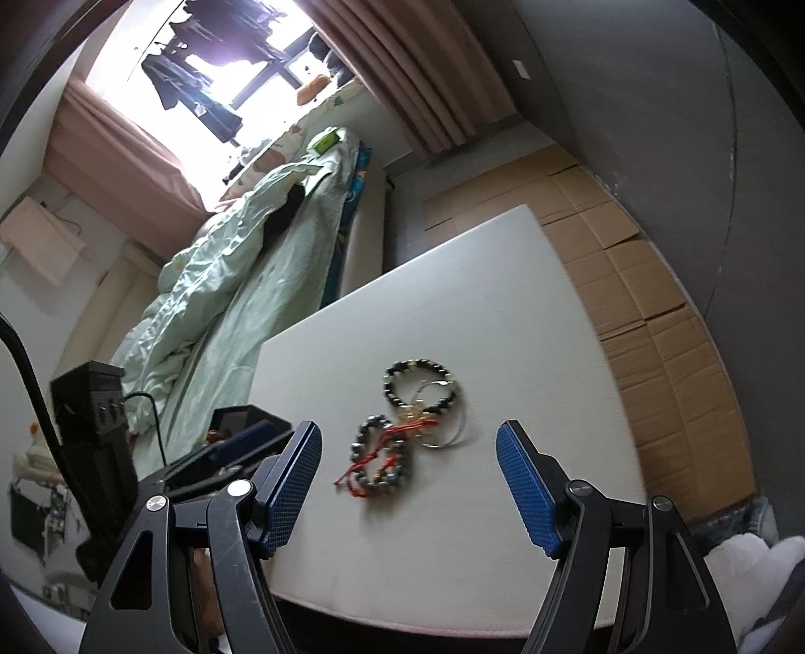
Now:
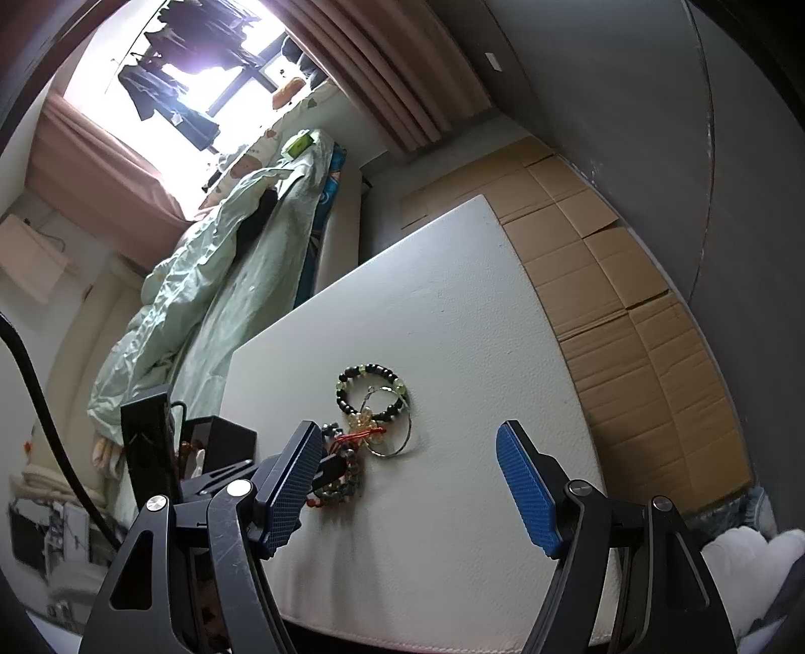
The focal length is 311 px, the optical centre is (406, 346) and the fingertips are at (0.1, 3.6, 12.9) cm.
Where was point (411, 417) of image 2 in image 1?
[464, 410]
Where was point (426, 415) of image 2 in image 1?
[477, 409]
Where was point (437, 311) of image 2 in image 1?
[487, 312]
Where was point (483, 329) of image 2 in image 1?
[532, 330]
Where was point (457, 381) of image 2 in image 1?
[508, 378]
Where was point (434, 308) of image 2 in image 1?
[483, 309]
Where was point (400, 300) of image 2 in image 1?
[449, 299]
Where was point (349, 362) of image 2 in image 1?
[394, 357]
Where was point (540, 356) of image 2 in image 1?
[585, 357]
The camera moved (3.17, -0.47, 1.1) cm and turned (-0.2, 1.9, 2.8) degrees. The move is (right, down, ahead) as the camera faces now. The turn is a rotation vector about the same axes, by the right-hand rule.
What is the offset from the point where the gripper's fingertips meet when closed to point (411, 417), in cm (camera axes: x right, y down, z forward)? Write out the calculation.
Same point in image 1: (464, 410)
Lens distortion: small
With the camera's turn undone = (464, 410) rotated by (0.2, -1.9, -2.8) degrees = (456, 406)
Parallax in x = 456 − 411 = 45 px
Pixels from centre = 456 − 406 = 50 px
Depth = (focal length × move right − pixels from centre × move ahead) ÷ parallax = (311 × 3.17 − 50 × 1.1) ÷ 45 = (985.87 − 55) ÷ 45 = 930.87 ÷ 45 = 20.7 cm
Right of the camera = (x − centre x) × depth ÷ focal length = (411 − 406) × 20.7 ÷ 311 = 0.3 cm
Down from the camera = (y − centre y) × depth ÷ focal length = (417 − 346) × 20.7 ÷ 311 = 4.7 cm
From the fingertips = (right, down, depth) − fingertips = (0.3, 4.7, 20.7) − (0.1, 3.6, 12.9) = (0.2, 1.1, 7.8) cm
If I closed now, would that point be between the fingertips? no
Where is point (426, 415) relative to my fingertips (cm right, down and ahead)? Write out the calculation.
Same point in image 1: (477, 409)
Lens distortion: small
With the camera's turn undone = (477, 409) rotated by (0.2, -1.9, -2.8) degrees = (469, 404)
Parallax in x = 469 − 426 = 43 px
Pixels from centre = 469 − 406 = 63 px
Depth = (focal length × move right − pixels from centre × move ahead) ÷ parallax = (311 × 3.17 − 63 × 1.1) ÷ 43 = (985.87 − 69.3) ÷ 43 = 916.57 ÷ 43 = 21.3 cm
Right of the camera = (x − centre x) × depth ÷ focal length = (426 − 406) × 21.3 ÷ 311 = 1.4 cm
Down from the camera = (y − centre y) × depth ÷ focal length = (415 − 346) × 21.3 ÷ 311 = 4.7 cm
From the fingertips = (right, down, depth) − fingertips = (1.4, 4.7, 21.3) − (0.1, 3.6, 12.9) = (1.3, 1.1, 8.4) cm
If I closed now, would that point be between the fingertips? no
